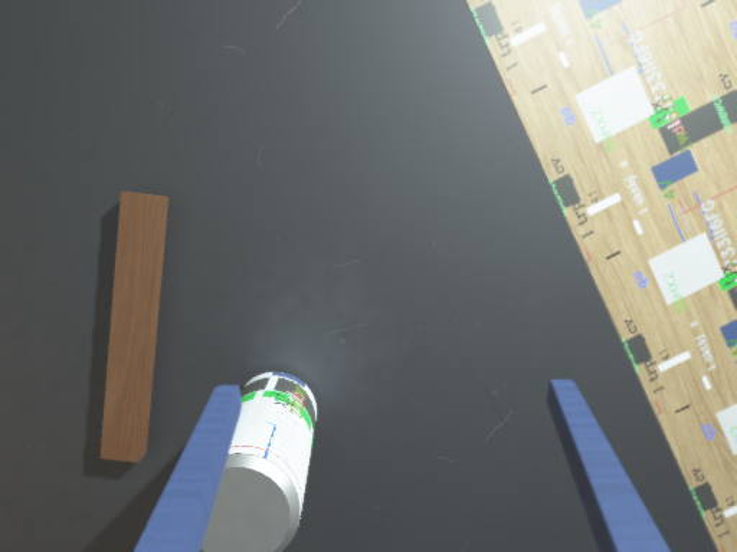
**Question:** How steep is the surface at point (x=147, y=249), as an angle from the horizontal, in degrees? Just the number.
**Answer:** 0

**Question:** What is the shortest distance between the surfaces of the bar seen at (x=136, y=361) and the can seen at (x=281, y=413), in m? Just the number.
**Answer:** 0.055

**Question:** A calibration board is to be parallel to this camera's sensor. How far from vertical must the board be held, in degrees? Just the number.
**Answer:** 83

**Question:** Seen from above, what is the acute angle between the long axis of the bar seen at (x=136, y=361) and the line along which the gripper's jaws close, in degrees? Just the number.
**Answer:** 81

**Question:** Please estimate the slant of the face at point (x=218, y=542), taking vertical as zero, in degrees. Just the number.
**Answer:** 90

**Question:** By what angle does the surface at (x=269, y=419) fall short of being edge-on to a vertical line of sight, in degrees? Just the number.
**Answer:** 0

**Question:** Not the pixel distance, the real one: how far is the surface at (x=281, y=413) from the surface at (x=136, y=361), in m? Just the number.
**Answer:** 0.113

